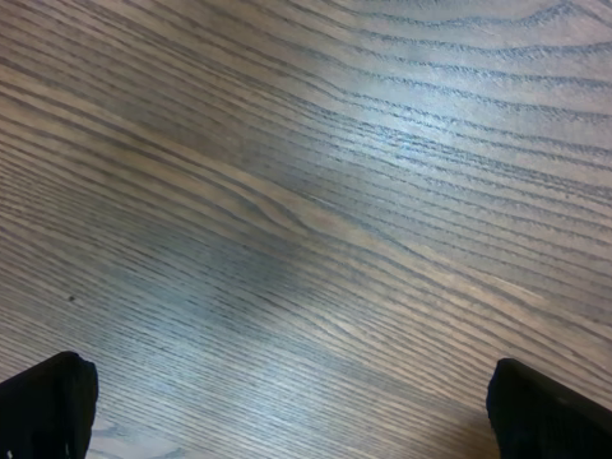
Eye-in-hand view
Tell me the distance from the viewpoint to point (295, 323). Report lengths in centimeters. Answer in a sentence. Point (295, 323) has a depth from the camera of 21.5 centimeters.
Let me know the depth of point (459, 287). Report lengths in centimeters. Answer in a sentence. Measured from the camera, point (459, 287) is 21.3 centimeters away.
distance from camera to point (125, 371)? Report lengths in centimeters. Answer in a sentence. Along the camera's viewing axis, point (125, 371) is 21.9 centimeters out.
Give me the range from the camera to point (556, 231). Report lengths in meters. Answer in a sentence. Measured from the camera, point (556, 231) is 0.207 meters away.
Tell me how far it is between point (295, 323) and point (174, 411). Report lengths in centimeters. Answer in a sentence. The estimated distance from point (174, 411) to point (295, 323) is 8.7 centimeters.
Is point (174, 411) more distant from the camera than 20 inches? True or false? False
